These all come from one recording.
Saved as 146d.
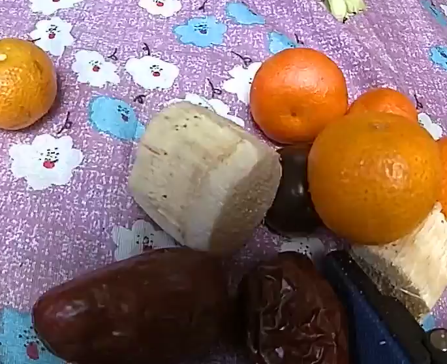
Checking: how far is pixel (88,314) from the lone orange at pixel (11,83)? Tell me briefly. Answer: Looks like 7.8 cm.
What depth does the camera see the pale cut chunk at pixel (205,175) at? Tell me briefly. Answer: 9.6 cm from the camera.
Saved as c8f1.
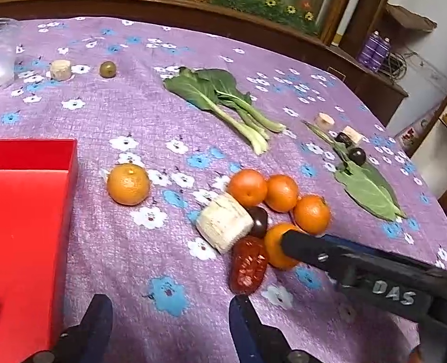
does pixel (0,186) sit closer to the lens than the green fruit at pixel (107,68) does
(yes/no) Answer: yes
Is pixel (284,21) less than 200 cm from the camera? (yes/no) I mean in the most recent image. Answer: yes
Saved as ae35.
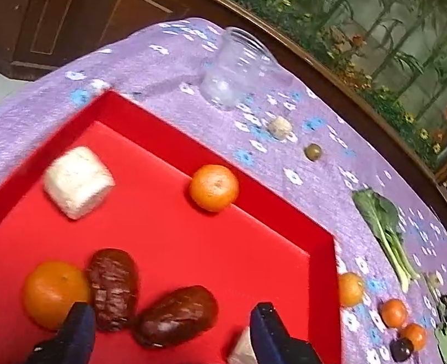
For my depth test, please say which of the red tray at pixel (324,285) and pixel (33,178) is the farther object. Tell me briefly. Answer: It's the red tray at pixel (324,285).
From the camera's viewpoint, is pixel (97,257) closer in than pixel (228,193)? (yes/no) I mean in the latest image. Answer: yes
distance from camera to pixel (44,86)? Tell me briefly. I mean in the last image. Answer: Close to 25.2 cm.
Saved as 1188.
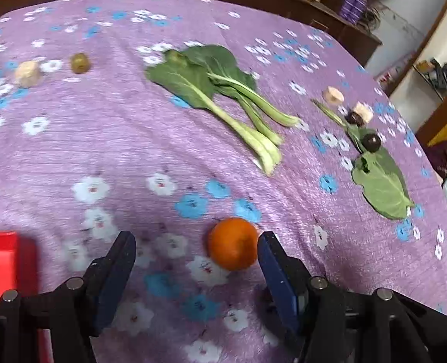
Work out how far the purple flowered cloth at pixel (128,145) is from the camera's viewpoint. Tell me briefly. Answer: 17.8 cm, roughly.
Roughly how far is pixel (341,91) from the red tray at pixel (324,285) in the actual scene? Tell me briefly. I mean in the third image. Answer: About 119.7 cm, straight-line.
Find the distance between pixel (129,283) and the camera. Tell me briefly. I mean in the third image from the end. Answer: Depth: 17.3 cm.
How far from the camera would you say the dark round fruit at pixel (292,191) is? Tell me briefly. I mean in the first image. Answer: Around 11.5 cm.
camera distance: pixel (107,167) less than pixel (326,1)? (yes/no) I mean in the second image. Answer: yes
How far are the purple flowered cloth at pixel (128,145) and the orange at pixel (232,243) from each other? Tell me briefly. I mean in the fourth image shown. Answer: Straight line: 11.2 cm.
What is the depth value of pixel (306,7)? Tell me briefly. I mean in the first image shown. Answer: I'd estimate 18.3 cm.
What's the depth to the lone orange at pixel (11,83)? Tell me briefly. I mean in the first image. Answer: 11.2 cm from the camera.
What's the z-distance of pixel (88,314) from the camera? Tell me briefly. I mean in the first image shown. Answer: Depth: 8.0 cm.
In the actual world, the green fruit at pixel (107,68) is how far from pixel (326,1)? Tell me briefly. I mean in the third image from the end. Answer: It comes to 139.8 cm.
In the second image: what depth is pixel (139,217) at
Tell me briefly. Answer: The depth is 21.5 cm.
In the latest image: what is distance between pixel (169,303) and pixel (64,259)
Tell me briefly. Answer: 7.3 cm
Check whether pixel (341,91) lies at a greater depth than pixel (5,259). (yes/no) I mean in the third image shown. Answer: yes
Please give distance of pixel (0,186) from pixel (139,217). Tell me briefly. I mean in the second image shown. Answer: My estimate is 12.1 cm.
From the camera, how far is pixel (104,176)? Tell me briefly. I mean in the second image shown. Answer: Depth: 23.3 cm.
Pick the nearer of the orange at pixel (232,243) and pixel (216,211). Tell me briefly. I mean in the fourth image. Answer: the orange at pixel (232,243)
